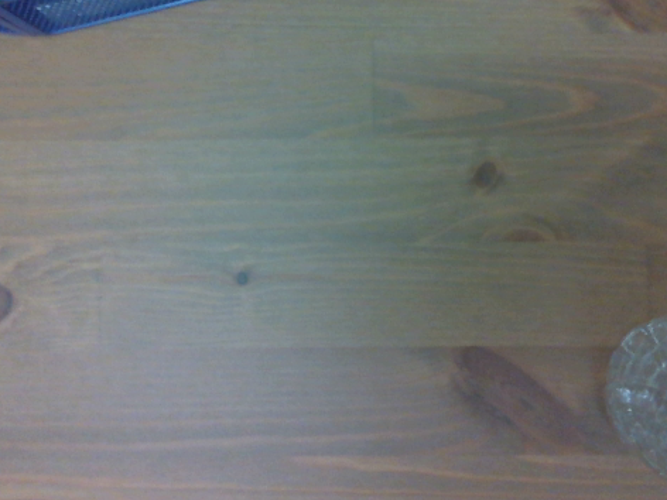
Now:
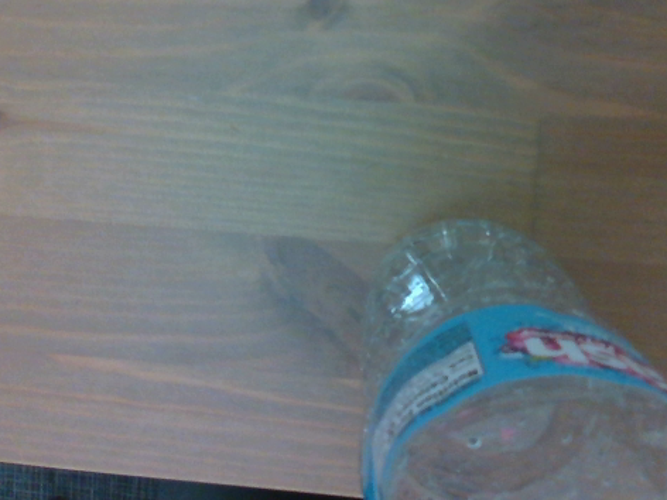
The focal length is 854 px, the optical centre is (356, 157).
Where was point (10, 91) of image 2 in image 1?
[258, 253]
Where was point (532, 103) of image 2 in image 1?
[639, 236]
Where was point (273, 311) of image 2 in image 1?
[462, 407]
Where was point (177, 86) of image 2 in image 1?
[382, 241]
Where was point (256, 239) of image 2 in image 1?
[446, 351]
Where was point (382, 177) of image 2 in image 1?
[536, 297]
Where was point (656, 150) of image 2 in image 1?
out of view
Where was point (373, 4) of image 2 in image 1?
[521, 174]
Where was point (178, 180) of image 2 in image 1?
[385, 310]
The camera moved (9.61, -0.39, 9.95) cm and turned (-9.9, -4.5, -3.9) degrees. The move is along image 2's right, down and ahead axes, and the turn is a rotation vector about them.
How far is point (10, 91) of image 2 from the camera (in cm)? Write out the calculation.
In image 1: (258, 253)
Lens distortion: small
Without the rotation = (258, 253) rotated by (9.9, 4.5, 3.9) degrees = (325, 100)
Disparity in x = 325 - 10 = 315 px
Pixels from centre = 325 - 356 = -31 px
Depth = (focal length * move right - pixels from centre * move ahead) / disparity = (854 * 9.61 - (-31) * 9.95) / 315 = (8206.94 - (-308.45)) / 315 = 8515.39 / 315 = 27.0 cm
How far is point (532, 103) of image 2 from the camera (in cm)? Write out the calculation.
In image 1: (639, 236)
Lens distortion: small
Without the rotation = (639, 236) rotated by (9.9, 4.5, 3.9) degrees = (713, 110)
Disparity in x = 713 - 532 = 181 px
Pixels from centre = 713 - 356 = 357 px
Depth = (focal length * move right - pixels from centre * move ahead) / disparity = (854 * 9.61 - 357 * 9.95) / 181 = (8206.94 - 3552.15) / 181 = 4654.79 / 181 = 25.7 cm
